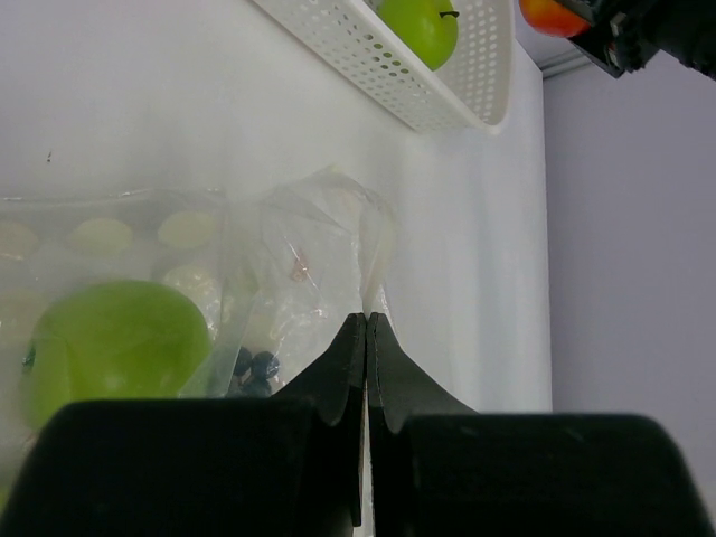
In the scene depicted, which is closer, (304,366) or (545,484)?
(545,484)

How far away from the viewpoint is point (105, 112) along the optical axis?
0.247 meters

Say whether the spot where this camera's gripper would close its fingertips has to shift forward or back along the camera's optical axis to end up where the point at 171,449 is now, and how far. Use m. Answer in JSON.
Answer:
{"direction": "back", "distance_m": 0.117}

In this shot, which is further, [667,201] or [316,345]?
[667,201]

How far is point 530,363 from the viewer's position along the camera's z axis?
687 millimetres

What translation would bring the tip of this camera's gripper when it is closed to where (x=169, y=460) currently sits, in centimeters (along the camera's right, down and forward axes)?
(-1.5, -0.5, -11.7)

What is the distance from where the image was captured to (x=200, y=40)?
0.295 m

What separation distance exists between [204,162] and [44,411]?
169 mm

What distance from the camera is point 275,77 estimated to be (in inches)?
13.42

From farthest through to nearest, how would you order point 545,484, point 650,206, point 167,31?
1. point 650,206
2. point 167,31
3. point 545,484

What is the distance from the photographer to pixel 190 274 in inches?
10.90

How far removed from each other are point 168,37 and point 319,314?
8.73 inches

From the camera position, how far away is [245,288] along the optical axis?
30.9 cm

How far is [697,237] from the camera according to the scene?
66.9cm

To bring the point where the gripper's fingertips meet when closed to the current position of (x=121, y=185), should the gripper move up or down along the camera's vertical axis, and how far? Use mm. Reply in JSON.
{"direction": "up", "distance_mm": 68}

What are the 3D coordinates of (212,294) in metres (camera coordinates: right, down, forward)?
(-0.100, 0.017, 0.287)

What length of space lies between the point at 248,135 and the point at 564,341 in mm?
671

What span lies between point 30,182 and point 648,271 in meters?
0.801

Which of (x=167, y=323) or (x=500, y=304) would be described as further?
(x=500, y=304)

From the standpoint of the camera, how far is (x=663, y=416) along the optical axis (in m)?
0.668

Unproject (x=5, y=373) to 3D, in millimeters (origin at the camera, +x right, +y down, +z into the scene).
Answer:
(-167, 48, 201)

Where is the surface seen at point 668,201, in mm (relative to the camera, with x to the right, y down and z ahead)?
(495, -109, 701)

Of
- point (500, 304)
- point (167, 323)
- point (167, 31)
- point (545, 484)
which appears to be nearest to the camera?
point (545, 484)

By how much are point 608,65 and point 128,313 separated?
0.419 m

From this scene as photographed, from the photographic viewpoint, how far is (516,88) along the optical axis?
729 millimetres

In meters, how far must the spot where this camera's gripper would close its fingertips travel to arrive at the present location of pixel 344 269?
0.245

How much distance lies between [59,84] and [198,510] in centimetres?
27.7
